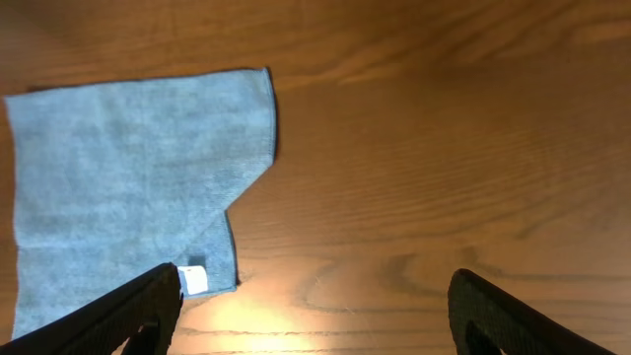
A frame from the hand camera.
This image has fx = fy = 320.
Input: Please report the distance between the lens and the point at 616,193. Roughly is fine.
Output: ~30 cm
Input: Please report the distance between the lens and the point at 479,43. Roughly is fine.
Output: ~32 cm
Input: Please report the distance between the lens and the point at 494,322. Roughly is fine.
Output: ~7 cm
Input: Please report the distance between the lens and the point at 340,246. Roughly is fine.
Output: ~32 cm
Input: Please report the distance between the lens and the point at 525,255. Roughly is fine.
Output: ~31 cm
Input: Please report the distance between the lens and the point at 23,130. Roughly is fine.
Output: ~36 cm
